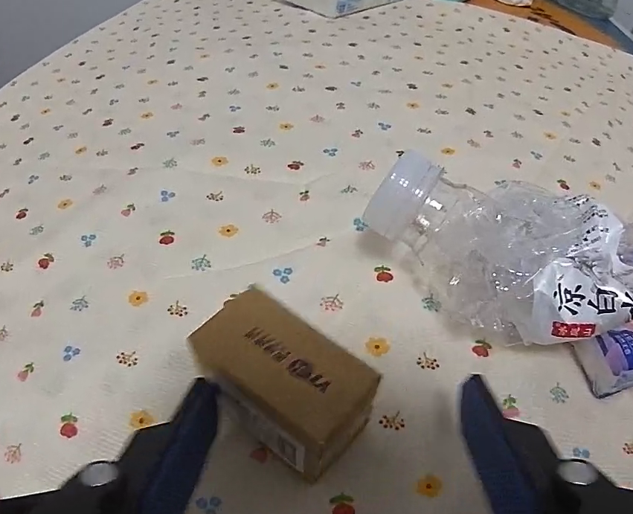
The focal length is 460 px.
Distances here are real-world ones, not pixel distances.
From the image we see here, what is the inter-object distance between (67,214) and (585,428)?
23.4cm

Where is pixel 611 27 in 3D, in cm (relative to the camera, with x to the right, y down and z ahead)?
(46.4, -37.2, 55.0)

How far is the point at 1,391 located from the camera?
0.131 metres

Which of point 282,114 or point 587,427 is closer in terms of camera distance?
point 587,427

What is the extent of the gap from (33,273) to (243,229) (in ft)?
0.312

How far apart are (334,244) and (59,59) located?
12.84 inches

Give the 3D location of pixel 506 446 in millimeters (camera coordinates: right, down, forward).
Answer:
(39, 39, 82)

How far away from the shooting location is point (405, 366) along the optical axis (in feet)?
0.482

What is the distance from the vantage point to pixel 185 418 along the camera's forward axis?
0.094m

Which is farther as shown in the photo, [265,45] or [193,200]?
[265,45]

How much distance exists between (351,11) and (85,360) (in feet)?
1.295

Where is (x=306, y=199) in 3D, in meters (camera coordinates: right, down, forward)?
(-0.004, -0.026, 0.204)

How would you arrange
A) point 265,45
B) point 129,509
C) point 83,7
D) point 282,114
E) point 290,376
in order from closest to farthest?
point 129,509 < point 290,376 < point 282,114 < point 265,45 < point 83,7

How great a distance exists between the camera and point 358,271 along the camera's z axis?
0.175 m

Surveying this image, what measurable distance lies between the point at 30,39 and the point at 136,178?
1349 mm

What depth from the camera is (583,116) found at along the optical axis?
28.2 cm

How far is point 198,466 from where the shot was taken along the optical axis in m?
0.094

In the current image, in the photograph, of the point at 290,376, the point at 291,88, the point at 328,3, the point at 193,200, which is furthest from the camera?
the point at 328,3

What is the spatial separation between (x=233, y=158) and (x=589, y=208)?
165 mm

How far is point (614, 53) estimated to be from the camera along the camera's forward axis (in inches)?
15.73

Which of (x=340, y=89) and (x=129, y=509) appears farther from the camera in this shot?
(x=340, y=89)

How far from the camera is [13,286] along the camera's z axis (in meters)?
0.164

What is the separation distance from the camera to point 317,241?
18.5cm
